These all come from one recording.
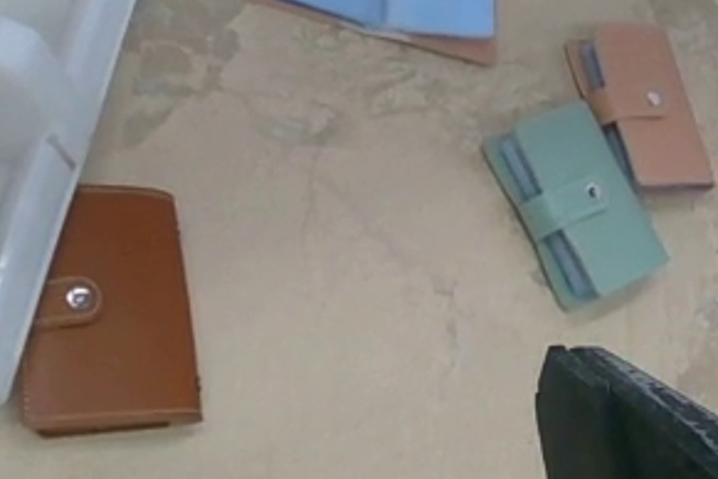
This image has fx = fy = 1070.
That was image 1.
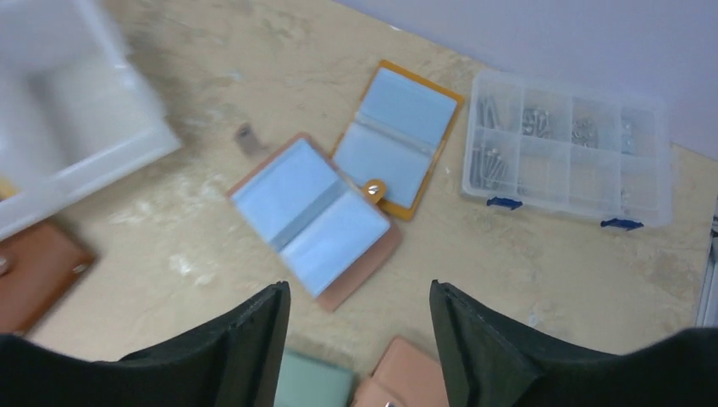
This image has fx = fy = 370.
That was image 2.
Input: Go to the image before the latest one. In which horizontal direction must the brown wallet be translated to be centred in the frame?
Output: right
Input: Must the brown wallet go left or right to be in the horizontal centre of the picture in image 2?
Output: right
